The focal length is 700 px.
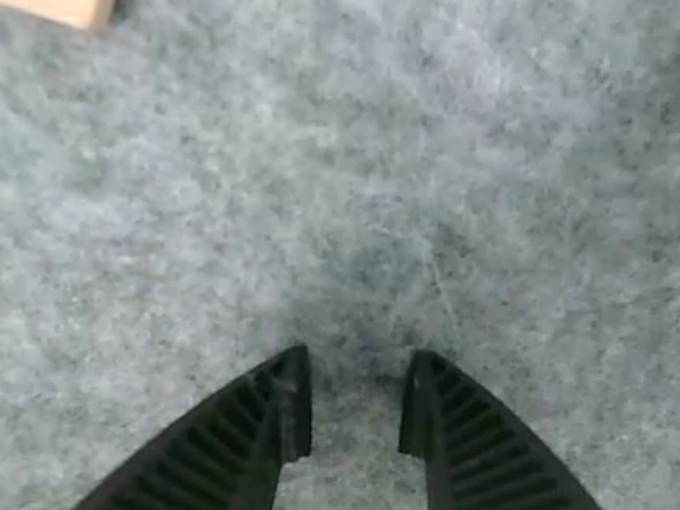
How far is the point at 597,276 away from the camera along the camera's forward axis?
117 mm

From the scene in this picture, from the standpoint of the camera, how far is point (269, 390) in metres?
0.11

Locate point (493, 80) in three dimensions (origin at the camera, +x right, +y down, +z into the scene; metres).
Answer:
(0.024, -0.027, 0.110)

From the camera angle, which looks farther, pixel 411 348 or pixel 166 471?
pixel 411 348

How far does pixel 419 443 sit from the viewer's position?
0.11m

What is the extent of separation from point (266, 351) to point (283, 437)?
0.057 feet

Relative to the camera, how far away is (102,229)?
4.48 inches

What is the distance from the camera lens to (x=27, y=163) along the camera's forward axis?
0.11 meters

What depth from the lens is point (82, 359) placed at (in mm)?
119

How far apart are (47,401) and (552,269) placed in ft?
0.29

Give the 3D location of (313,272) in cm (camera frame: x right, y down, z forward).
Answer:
(-0.4, 0.3, 11.6)

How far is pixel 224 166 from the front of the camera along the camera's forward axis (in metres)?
0.11

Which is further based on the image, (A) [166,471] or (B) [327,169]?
(B) [327,169]

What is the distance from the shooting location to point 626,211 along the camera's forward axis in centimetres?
11.5

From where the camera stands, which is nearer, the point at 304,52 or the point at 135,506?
the point at 135,506

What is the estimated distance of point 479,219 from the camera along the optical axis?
11.5 centimetres

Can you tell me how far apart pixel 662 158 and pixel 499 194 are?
0.03 m

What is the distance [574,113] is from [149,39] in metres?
0.07

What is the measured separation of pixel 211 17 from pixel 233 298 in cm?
4.4

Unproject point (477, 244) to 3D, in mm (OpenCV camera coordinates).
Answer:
(23, -2, 116)

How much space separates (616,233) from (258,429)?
6.6 centimetres
